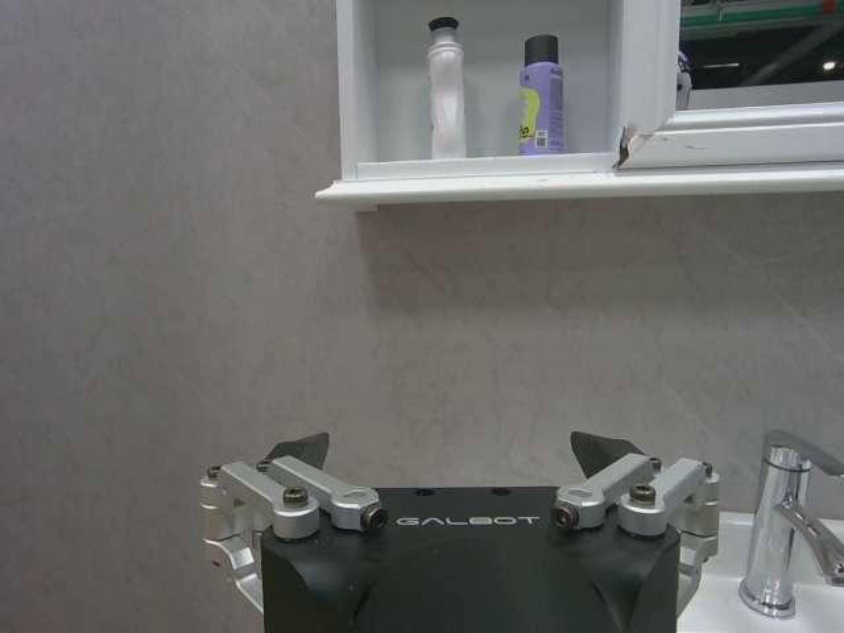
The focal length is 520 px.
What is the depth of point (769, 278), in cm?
55.9
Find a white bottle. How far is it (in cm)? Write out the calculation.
Location: (446, 52)
Opposite edges: (431, 88), (463, 87)
Size in the image = √((463 - 431)² + (88 - 87)²) = 32 px
Real size ≈ 3.3 cm
Depth = focal length · real size / size in the image = 520 · 3.3 / 32 = 53.6 cm
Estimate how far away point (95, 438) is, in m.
0.741
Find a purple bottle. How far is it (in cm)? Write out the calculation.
Location: (541, 131)
Opposite edges: (542, 34), (542, 153)
Size in the image = 153 - 34 = 119 px
Real size ≈ 11.6 cm
Depth = focal length · real size / size in the image = 520 · 11.6 / 119 = 50.7 cm
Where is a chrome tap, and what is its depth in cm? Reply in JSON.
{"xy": [789, 455], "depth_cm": 48.9}
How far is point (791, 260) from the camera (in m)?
0.552
